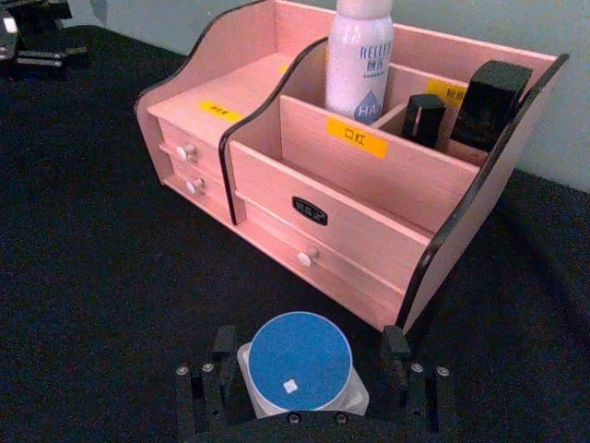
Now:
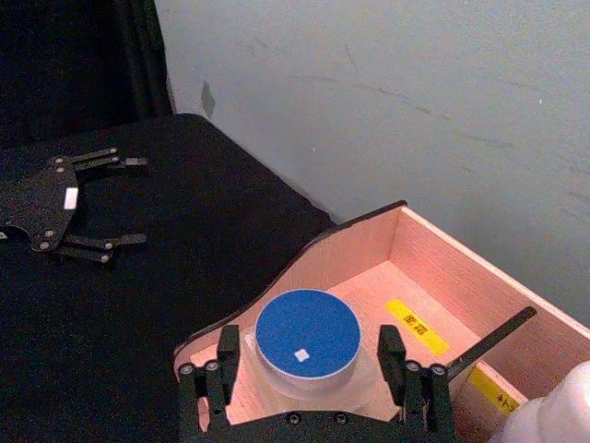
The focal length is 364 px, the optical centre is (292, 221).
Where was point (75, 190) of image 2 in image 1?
[11, 20]
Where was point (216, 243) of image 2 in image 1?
hidden
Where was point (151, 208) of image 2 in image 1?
[72, 89]
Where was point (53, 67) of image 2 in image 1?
out of view
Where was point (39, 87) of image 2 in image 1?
out of view
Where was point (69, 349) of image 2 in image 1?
[38, 174]
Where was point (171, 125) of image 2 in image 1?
[64, 33]
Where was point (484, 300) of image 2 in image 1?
hidden
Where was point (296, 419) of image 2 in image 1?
on the gripper
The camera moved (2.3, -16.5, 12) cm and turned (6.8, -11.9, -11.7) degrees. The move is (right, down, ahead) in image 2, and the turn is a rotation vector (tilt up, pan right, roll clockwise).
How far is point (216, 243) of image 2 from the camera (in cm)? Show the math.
Same point in image 1: hidden, so can't triangulate
Depth by eye ≈ 44.6 cm
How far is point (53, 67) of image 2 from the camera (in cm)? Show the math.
Same point in image 1: out of view, so can't triangulate
Depth by eye ≈ 72.4 cm
